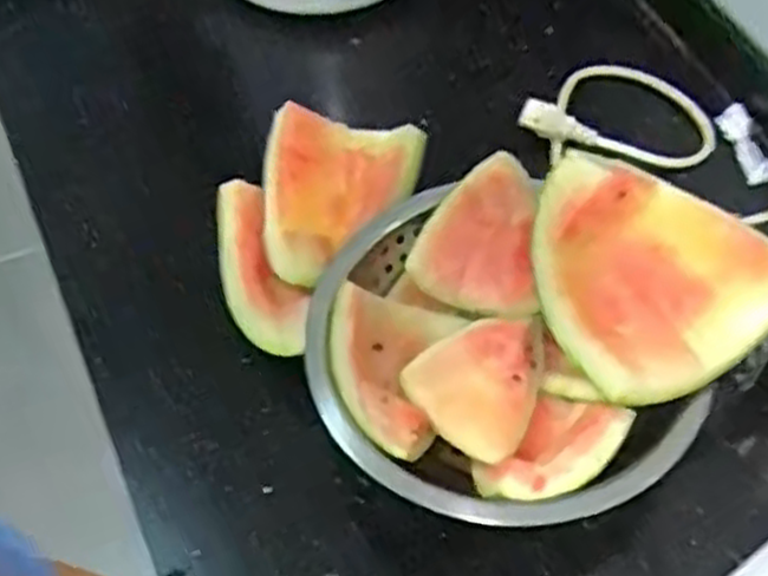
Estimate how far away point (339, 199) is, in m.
0.673
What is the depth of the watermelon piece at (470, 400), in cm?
62.9
